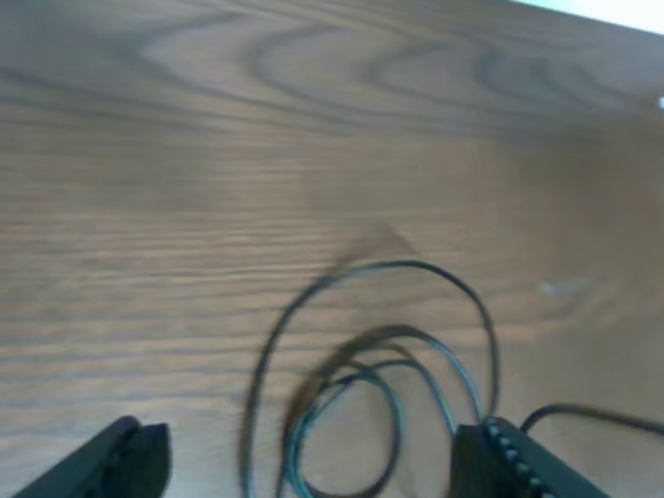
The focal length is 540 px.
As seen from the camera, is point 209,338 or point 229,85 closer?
point 209,338

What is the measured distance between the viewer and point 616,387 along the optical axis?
0.527 m

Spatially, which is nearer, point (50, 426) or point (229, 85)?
point (50, 426)

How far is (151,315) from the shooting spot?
324 mm

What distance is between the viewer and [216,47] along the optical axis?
38.8 cm

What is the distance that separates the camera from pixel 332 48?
44.2 centimetres

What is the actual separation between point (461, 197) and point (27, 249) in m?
0.341

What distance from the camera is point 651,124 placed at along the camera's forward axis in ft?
2.195

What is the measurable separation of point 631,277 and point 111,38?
0.543 metres

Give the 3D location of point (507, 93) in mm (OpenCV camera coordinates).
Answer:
(174, -155, 543)

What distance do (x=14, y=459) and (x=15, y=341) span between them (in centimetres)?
6.1

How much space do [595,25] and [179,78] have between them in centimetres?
52.8

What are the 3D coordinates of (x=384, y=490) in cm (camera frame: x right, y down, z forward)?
(3.7, 17.1, 37.7)

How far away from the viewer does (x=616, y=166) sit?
61.0 cm

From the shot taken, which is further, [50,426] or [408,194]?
[408,194]

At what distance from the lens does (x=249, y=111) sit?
0.390 m

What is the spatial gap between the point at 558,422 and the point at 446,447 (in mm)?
131

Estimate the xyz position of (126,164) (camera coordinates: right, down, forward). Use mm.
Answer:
(-130, -54, 337)

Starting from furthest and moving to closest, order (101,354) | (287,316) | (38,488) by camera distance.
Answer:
(287,316) > (101,354) > (38,488)

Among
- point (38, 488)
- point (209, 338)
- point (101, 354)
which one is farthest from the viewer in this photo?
point (209, 338)

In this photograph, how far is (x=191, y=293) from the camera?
339 mm

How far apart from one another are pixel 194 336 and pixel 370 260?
0.148m

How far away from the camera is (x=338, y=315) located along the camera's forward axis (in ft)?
1.278
